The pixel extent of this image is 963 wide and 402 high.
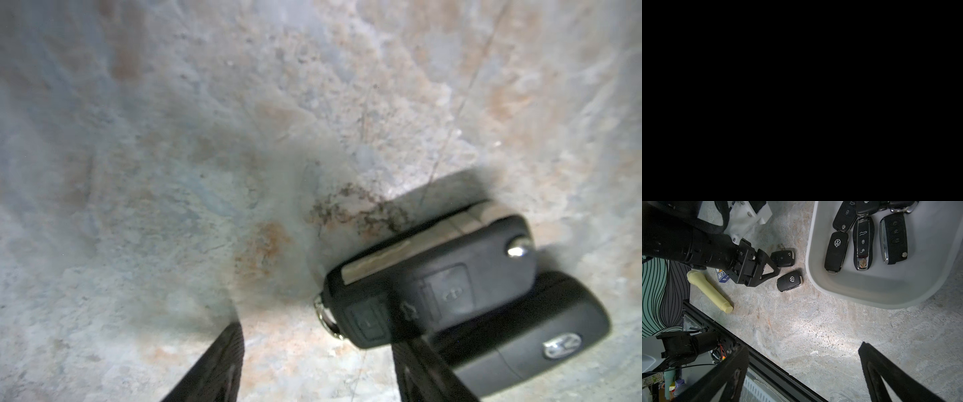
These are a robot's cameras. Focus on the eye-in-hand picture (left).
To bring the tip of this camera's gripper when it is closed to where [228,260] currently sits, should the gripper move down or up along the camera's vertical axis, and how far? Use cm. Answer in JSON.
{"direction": "up", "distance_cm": 3.2}

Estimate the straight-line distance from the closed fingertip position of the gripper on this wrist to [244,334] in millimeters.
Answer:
31

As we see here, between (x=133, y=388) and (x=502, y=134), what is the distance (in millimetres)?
182

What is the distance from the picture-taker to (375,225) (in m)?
0.076

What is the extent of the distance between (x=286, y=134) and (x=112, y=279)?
0.081m

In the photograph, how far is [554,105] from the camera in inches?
2.42

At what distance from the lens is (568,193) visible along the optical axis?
73mm

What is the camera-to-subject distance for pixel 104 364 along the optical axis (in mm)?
101

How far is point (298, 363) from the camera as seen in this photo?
0.105 metres

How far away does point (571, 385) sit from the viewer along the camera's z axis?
0.121 m

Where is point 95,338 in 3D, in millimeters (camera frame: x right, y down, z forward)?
(-93, 53, 94)

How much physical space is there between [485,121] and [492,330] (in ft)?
0.232

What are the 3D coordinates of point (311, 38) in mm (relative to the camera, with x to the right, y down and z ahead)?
(-1, -37, 54)

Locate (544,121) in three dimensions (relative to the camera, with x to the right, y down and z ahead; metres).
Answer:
(0.064, -0.022, 0.063)

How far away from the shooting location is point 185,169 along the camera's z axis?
0.066m

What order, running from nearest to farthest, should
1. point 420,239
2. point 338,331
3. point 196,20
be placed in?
point 196,20 < point 420,239 < point 338,331

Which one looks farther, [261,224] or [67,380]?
[67,380]

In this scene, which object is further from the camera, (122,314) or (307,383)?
(307,383)

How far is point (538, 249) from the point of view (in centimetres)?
8.2

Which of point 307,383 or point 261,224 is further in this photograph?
point 307,383

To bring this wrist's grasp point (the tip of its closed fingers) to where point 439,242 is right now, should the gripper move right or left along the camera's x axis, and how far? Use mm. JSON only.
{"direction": "right", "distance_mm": 36}

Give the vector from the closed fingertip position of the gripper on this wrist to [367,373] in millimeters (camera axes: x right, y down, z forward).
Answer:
(25, 28, 16)

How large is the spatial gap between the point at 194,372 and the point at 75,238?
5.7 cm

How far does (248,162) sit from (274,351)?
8.2 centimetres

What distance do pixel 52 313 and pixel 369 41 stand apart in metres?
0.143

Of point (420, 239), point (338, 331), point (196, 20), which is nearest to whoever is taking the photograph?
point (196, 20)

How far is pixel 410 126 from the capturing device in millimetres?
63
